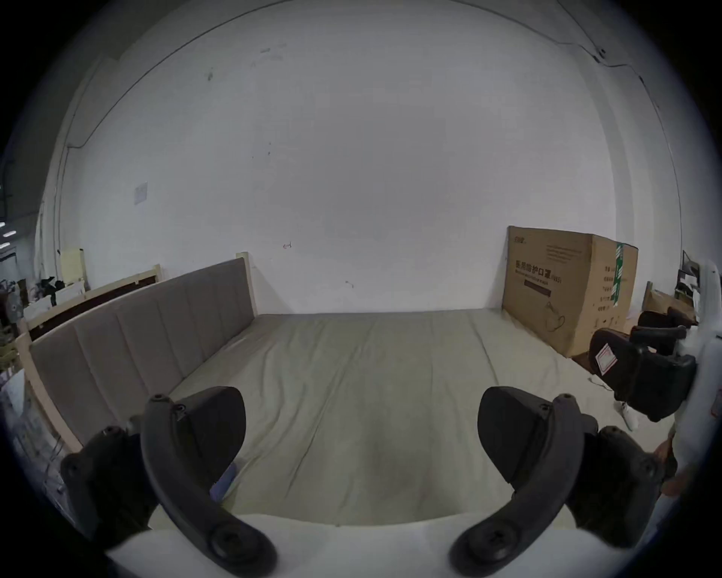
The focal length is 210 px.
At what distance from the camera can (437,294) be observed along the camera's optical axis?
1133mm

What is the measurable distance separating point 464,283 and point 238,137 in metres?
1.574

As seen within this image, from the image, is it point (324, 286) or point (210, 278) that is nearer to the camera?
point (210, 278)

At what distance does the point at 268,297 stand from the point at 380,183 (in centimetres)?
88.4

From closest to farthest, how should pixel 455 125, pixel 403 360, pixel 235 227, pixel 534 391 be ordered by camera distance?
pixel 534 391 < pixel 403 360 < pixel 455 125 < pixel 235 227

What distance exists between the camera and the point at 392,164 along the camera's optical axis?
0.956 metres

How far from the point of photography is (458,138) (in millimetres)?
884

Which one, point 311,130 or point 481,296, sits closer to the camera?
point 311,130

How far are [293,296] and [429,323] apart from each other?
743 millimetres

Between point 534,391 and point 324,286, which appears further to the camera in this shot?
point 324,286

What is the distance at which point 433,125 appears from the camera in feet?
2.860

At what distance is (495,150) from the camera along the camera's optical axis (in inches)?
34.63

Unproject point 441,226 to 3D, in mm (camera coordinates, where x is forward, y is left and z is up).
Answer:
(1034, -416, 331)

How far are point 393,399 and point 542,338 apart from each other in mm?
766

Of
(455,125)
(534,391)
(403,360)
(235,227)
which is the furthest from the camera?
(235,227)

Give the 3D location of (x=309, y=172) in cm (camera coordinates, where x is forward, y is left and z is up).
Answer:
(98.3, 27.0, 60.6)

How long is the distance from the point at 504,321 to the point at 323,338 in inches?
35.40

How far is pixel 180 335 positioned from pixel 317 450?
0.622m

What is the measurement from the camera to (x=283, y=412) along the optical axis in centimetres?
48.7

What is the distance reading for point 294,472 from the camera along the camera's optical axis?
31.9 cm

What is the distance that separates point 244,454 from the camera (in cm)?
34.1

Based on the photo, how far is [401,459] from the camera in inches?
13.83

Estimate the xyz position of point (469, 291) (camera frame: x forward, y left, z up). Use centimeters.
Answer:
(112.0, -61.7, -0.8)
